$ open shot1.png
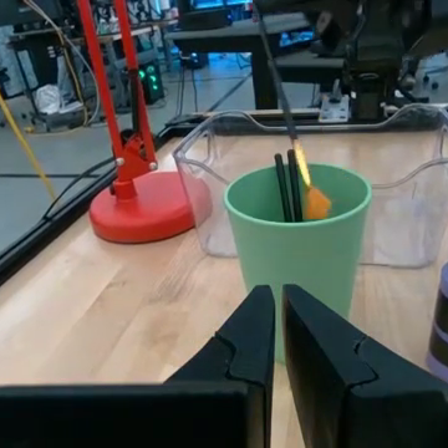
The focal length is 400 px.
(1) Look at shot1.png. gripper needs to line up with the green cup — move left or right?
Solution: right
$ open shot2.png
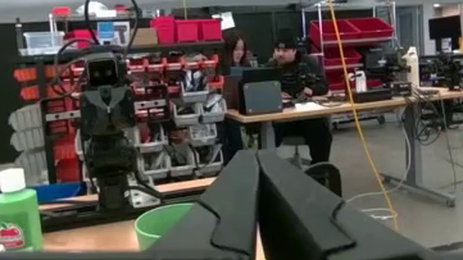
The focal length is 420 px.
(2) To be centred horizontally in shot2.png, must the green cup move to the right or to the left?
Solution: right
